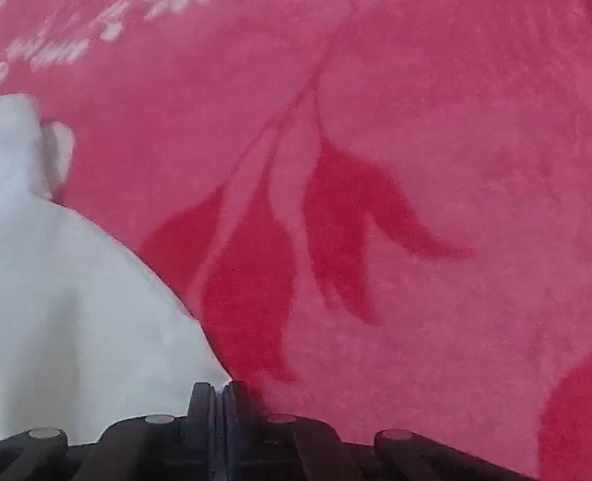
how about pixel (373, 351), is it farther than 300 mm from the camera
no
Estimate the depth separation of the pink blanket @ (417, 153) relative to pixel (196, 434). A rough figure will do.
105 mm
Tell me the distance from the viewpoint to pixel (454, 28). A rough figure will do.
236 mm
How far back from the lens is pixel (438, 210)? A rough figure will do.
185 mm
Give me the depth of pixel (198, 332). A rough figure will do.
168 mm
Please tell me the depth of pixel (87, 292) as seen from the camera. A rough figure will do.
187 mm
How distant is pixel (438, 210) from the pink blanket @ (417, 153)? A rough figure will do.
28 mm
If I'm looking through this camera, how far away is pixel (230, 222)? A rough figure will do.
205 mm
